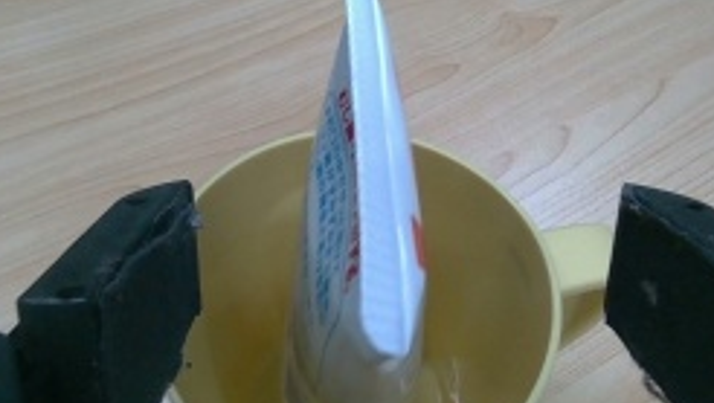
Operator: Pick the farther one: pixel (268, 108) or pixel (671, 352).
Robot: pixel (268, 108)
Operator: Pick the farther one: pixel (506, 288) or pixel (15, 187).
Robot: pixel (15, 187)
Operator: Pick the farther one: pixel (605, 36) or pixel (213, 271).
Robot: pixel (605, 36)
